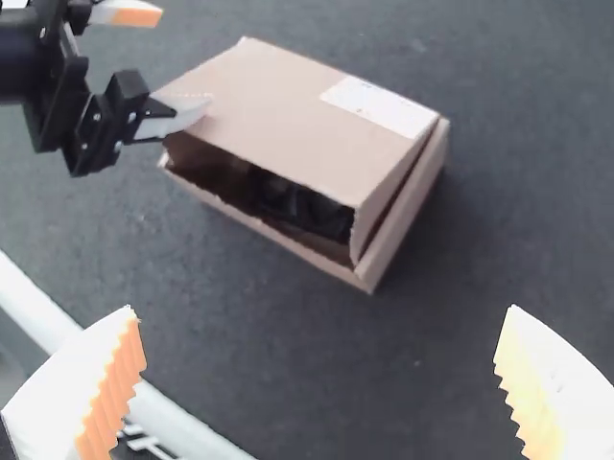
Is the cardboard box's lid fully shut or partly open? Partly open
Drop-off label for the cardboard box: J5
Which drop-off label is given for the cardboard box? J5
Which sits closer to the camera, the box at [317, 177] or the point at [293, 205], in this frame? That would be the box.
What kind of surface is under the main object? A dark grey surface
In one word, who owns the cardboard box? Can't tell; the photo doesn't show who owns it.
